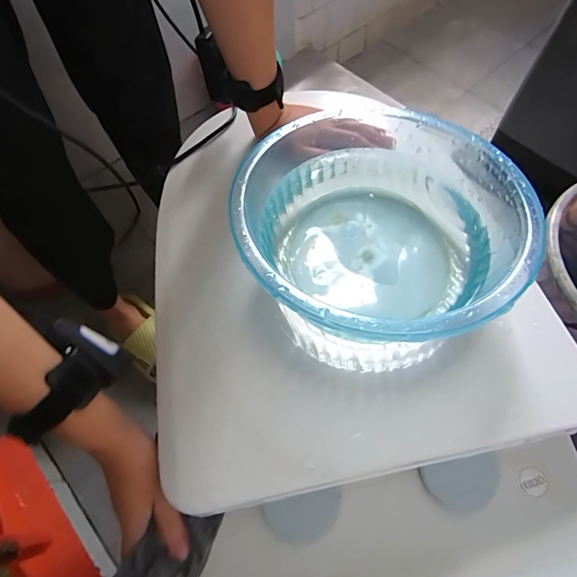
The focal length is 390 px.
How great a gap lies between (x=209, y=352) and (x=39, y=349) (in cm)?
12.2

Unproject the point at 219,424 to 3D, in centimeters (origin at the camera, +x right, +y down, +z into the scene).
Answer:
(-5.3, 10.3, 29.8)

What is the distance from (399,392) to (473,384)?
0.06m

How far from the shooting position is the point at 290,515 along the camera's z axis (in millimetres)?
321

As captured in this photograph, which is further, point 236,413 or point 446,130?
point 446,130

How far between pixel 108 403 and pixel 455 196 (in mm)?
349

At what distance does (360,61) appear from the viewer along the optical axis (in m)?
1.51

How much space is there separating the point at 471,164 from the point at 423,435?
233 mm

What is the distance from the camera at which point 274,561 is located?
0.33 meters

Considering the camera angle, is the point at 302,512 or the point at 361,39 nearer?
the point at 302,512

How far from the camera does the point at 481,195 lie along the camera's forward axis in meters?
0.34

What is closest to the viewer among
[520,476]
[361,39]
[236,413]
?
[236,413]

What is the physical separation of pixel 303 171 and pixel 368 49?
1424mm

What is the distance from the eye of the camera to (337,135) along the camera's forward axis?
1.390ft

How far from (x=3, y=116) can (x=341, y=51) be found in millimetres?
1336

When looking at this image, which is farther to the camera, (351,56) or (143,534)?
(351,56)

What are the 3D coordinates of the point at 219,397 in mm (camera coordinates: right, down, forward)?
(-55, 86, 308)

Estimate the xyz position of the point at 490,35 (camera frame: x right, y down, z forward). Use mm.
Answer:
(806, -1009, 1562)

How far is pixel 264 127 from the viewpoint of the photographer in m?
0.44

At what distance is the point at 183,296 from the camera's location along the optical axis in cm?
36.6

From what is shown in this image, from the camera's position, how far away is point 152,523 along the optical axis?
0.31 metres

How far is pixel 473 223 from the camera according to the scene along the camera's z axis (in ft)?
1.15

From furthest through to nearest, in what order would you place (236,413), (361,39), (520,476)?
1. (361,39)
2. (520,476)
3. (236,413)
